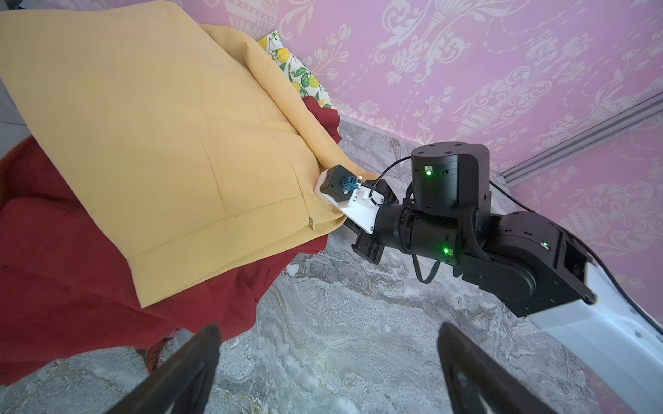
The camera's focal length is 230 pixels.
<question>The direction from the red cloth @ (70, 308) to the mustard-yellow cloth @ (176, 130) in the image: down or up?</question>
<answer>up</answer>
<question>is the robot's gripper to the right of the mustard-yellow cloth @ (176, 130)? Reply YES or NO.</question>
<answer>YES</answer>
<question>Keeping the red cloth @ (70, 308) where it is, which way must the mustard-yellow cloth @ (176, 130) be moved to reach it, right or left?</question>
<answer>left</answer>
